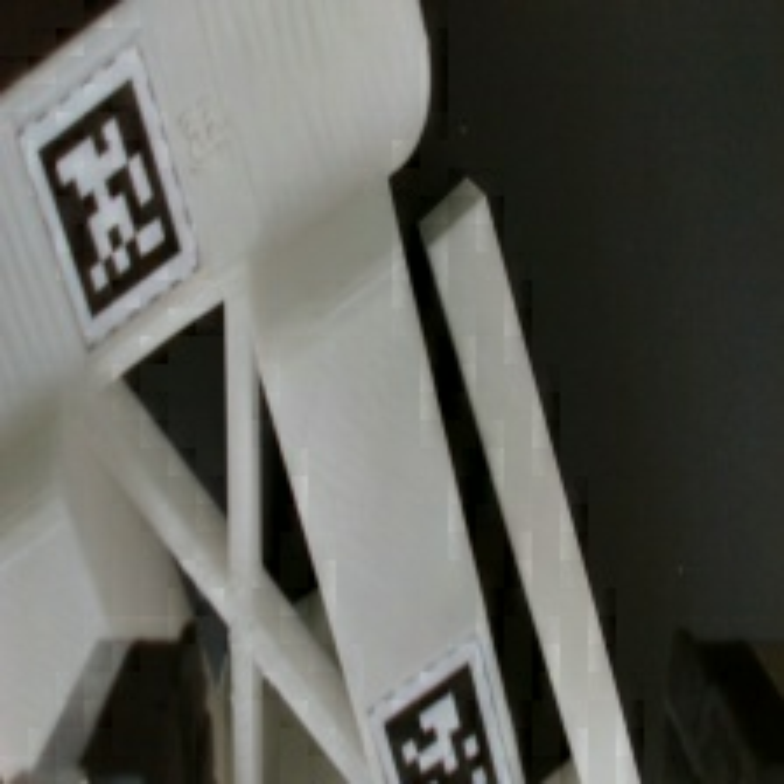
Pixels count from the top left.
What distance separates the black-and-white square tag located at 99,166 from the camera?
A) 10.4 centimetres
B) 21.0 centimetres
A
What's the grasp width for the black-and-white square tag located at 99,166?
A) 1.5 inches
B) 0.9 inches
B
